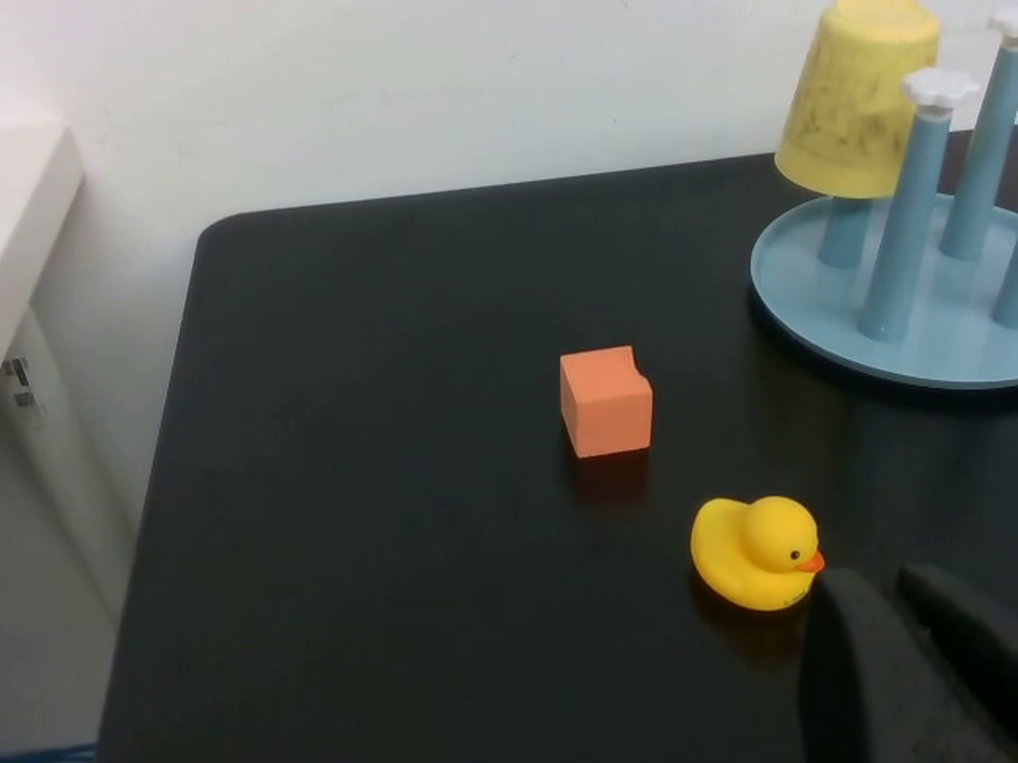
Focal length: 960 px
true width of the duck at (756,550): 5.1 cm.
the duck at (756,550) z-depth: 38.8 cm.
